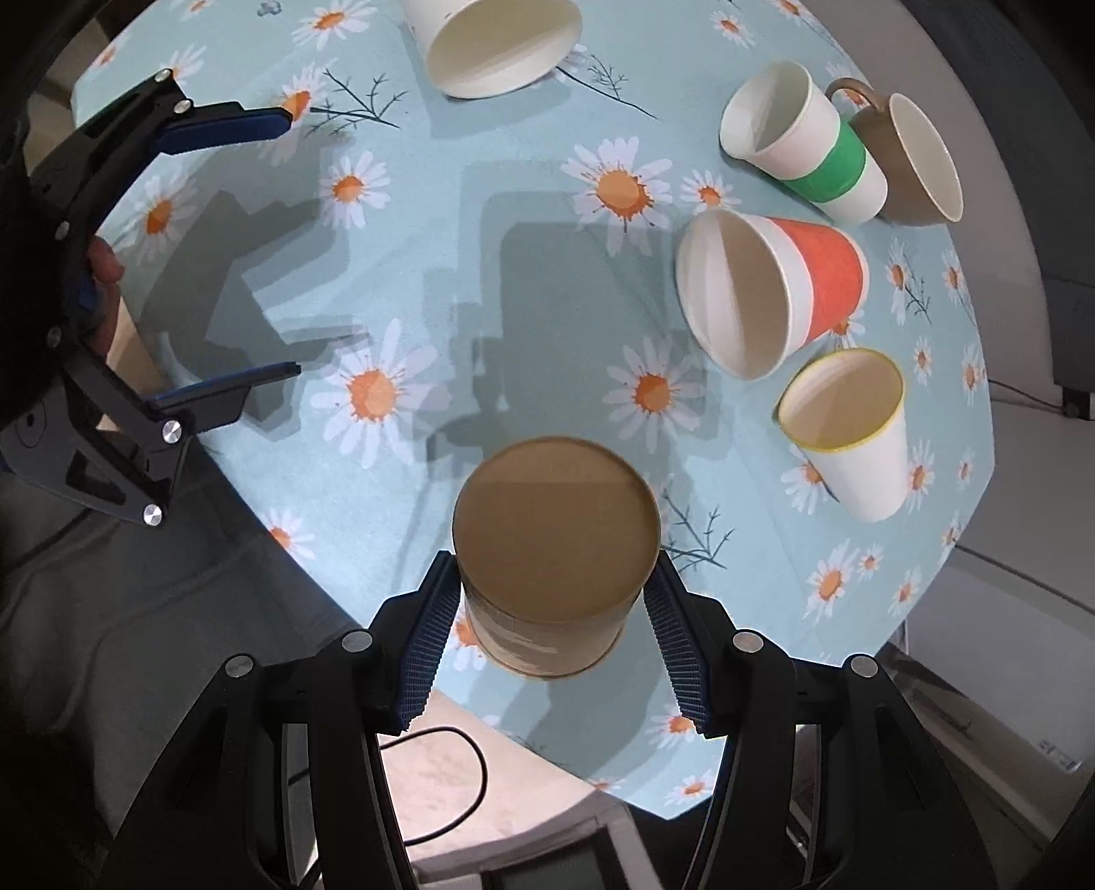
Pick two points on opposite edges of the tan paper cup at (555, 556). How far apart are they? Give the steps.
True span ≈ 4.9 cm
Edges: (461, 574), (660, 537)
Span in pixels = √((660 - 461)² + (574 - 537)²) = 202 px
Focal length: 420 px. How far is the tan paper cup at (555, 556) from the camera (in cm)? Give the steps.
Depth = focal length × true span / span in pixels = 420 × 4.9 / 202 = 10.2 cm
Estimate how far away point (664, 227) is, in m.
0.184
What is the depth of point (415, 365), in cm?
17.8
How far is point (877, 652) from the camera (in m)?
0.307
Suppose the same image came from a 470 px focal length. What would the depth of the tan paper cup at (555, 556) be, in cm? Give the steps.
Depth = focal length × true span / span in pixels = 470 × 4.9 / 202 = 11.4 cm
